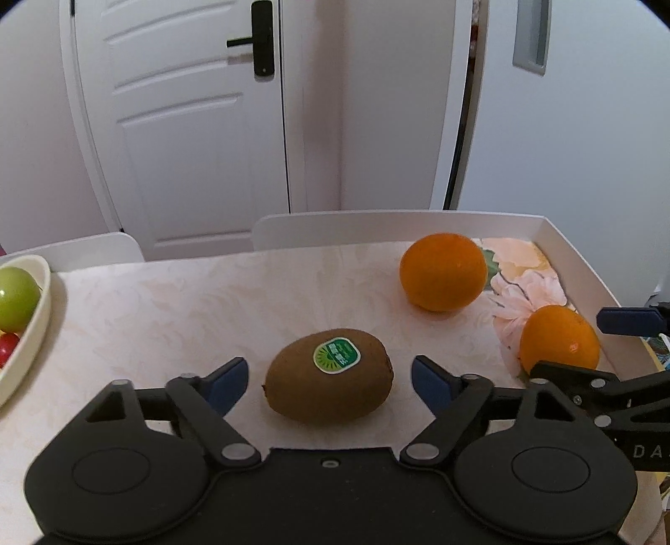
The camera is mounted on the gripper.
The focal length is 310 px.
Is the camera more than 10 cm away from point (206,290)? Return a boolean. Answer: true
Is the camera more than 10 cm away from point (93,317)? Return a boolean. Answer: true
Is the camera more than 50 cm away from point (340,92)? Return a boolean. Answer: true
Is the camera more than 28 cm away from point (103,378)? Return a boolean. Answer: false
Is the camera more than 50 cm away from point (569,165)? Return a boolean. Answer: false
